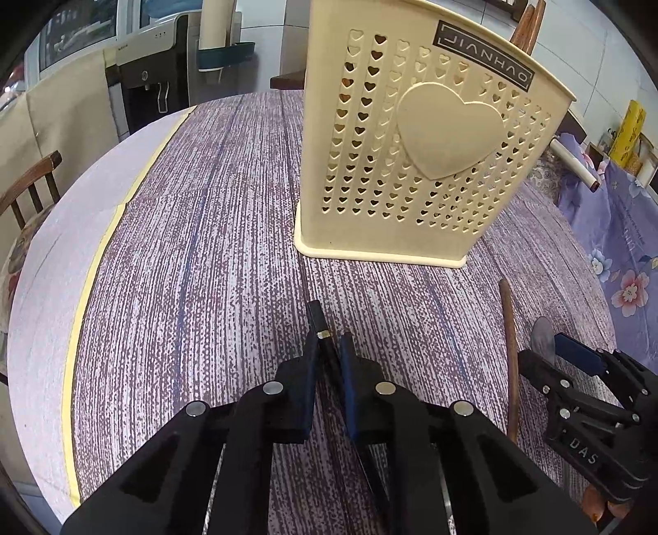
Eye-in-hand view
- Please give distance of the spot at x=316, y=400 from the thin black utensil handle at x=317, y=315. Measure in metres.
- The distance is about 0.04 metres.
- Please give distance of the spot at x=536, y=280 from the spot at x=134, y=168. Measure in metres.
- The distance is about 0.45 metres.
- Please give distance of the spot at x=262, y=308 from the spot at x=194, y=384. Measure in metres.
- The distance is about 0.06 metres.
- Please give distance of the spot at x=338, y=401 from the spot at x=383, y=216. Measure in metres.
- The distance is about 0.10 metres.
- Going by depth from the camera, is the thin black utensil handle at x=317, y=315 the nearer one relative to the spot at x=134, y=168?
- Yes.
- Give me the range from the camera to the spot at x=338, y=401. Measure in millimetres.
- 113 millimetres from the camera.
